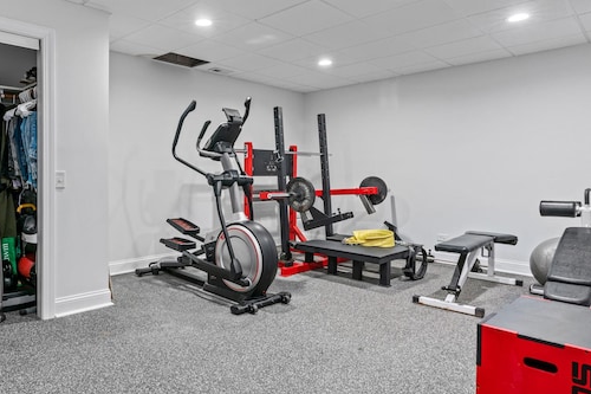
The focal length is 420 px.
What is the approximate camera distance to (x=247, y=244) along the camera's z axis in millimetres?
3700

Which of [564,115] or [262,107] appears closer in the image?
[564,115]

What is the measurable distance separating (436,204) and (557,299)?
304 cm

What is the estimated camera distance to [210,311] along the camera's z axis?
139 inches

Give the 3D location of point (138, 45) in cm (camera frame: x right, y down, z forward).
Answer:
(-169, -163, 446)

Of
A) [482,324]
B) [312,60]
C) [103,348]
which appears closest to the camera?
[482,324]

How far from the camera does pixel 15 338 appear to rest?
288cm

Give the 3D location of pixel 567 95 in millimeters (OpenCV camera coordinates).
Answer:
(2986, -1120, 4712)

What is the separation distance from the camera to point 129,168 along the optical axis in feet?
16.3

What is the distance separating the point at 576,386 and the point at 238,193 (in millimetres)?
3150

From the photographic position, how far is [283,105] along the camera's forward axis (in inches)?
270

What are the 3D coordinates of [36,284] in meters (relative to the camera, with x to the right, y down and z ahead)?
(-2.21, 0.74, 3.56)

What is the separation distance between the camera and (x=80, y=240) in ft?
11.3

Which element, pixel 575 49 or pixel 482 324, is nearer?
pixel 482 324

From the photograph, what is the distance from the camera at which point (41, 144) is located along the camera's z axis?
10.6 ft

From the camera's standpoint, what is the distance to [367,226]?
255 inches

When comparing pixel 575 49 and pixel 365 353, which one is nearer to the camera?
pixel 365 353

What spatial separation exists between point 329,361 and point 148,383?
1.06 meters

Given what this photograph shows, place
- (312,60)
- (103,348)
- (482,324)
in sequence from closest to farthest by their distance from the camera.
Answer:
(482,324)
(103,348)
(312,60)

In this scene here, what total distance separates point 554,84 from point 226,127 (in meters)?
3.70

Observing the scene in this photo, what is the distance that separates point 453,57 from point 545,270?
2.59 metres

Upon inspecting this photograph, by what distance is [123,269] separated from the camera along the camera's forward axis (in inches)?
193

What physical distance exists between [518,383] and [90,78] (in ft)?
11.5
